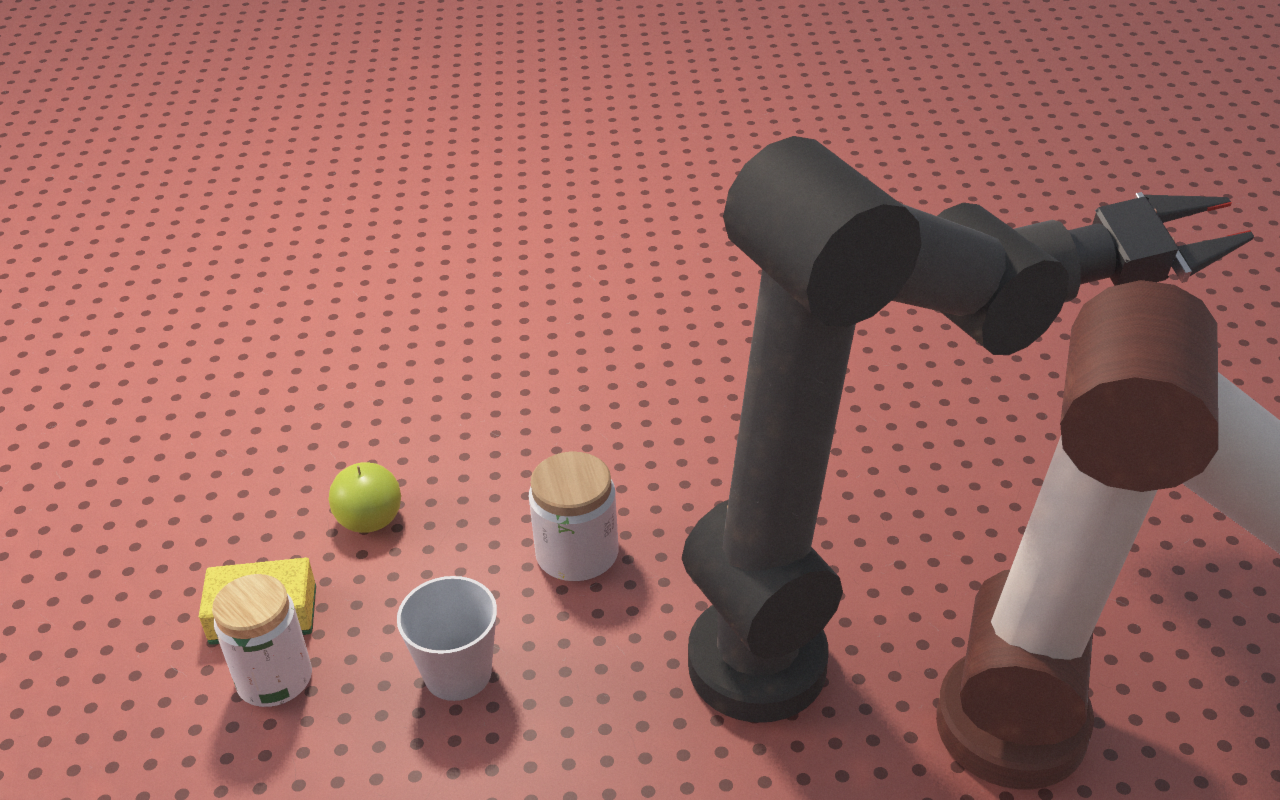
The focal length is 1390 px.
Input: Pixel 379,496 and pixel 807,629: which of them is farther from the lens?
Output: Pixel 379,496.
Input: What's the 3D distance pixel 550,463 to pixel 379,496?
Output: Around 18 cm.
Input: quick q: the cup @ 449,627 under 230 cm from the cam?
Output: Yes.
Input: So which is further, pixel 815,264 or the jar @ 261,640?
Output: The jar @ 261,640.
